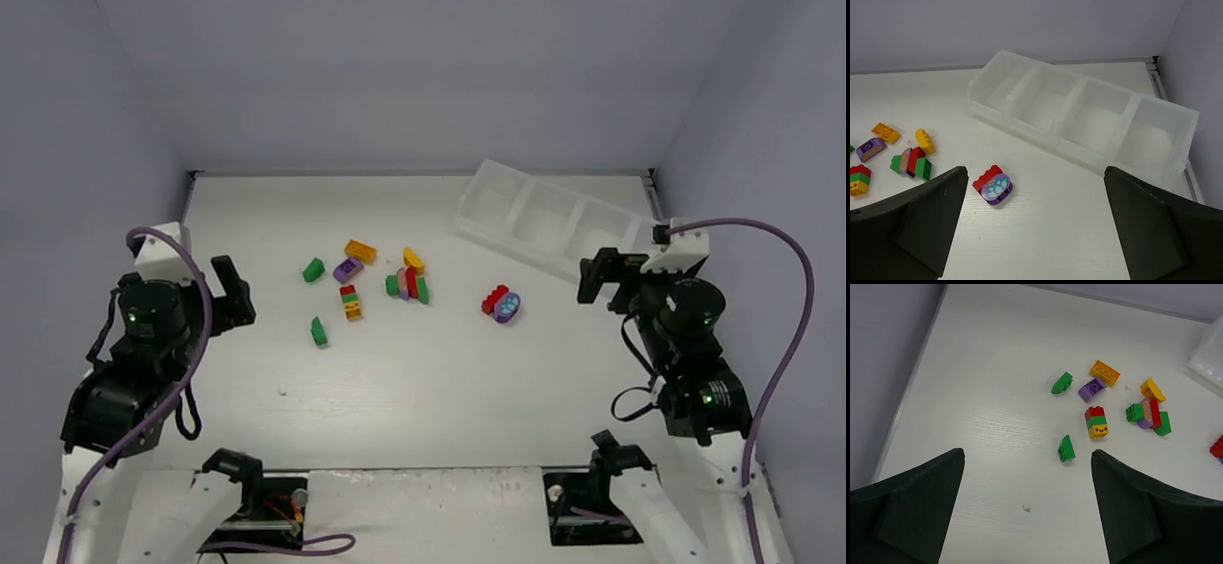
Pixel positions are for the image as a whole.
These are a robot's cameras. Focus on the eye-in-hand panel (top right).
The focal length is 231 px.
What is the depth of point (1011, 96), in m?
0.508
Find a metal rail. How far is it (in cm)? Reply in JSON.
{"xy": [1157, 81], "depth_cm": 61.3}
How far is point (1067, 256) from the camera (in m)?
0.400
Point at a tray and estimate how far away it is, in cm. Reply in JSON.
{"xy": [1094, 158], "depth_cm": 45.3}
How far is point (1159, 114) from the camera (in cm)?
48.8
